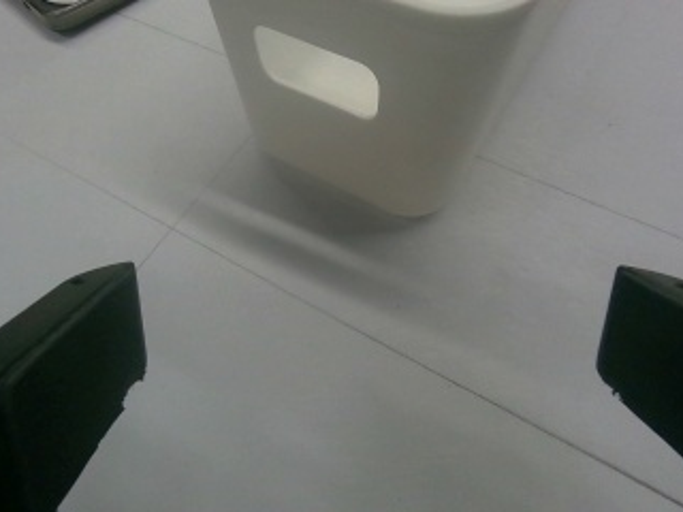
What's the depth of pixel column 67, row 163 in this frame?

20.1 cm.

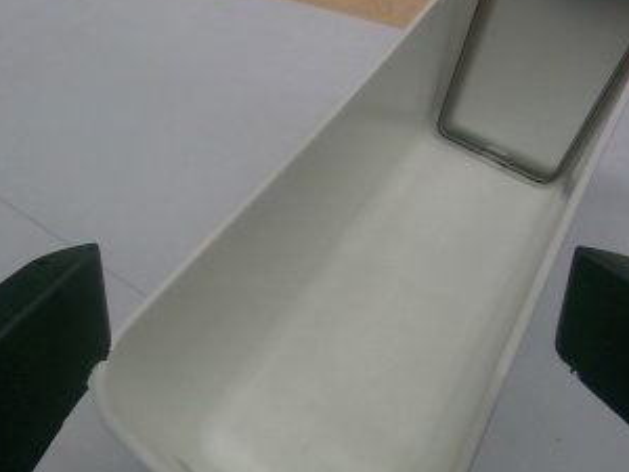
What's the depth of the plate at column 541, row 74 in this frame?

25.4 cm.

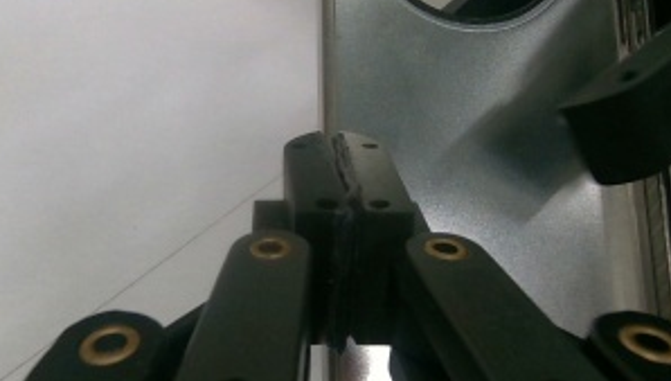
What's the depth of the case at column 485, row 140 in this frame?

14.0 cm.

